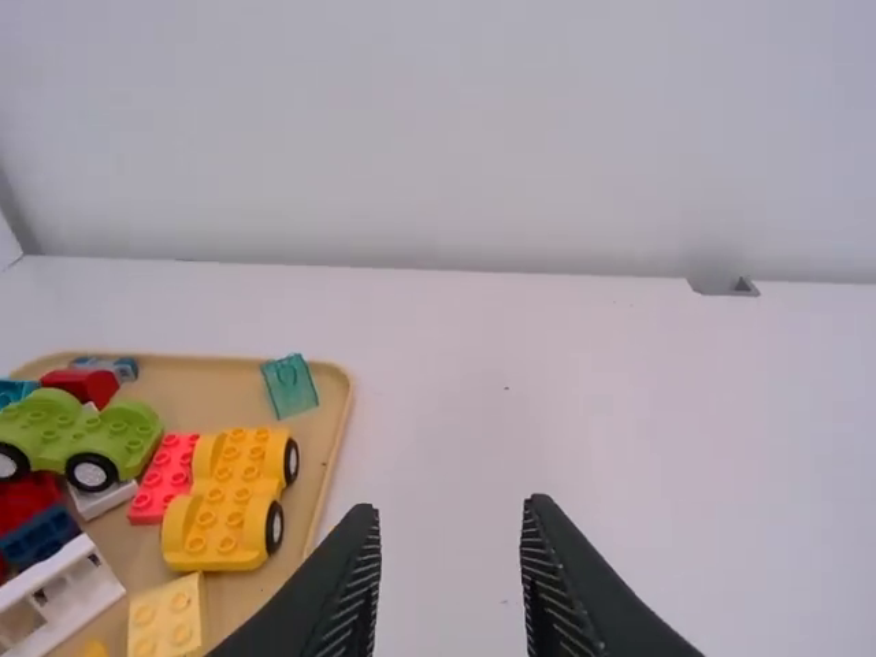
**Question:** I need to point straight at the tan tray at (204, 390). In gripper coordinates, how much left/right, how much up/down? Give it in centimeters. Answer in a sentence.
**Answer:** In the gripper's own frame, pointing the fingers straight at the tan tray at (204, 390) calls for a shift of 18.9 centimeters to the left and 14.7 centimeters down.

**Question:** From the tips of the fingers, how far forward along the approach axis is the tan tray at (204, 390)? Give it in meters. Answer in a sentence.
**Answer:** The fingertips would draw even with the tan tray at (204, 390) after a forward move of 0.279 meters.

